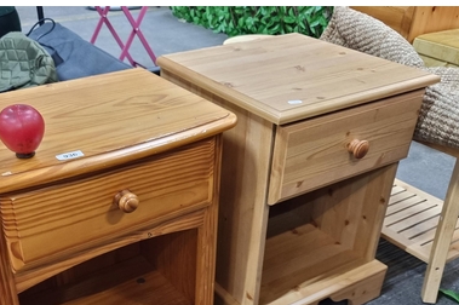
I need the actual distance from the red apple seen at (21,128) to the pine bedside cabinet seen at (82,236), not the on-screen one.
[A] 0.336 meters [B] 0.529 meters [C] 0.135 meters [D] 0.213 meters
[D]
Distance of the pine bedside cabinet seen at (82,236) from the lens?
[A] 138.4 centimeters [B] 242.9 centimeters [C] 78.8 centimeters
[A]
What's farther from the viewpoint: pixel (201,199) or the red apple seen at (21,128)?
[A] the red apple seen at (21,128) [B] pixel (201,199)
[B]
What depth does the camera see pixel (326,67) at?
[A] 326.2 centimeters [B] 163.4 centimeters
[B]
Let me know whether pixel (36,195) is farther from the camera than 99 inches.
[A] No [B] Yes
[A]
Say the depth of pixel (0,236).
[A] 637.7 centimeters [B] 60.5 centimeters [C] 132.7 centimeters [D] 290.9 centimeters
[C]
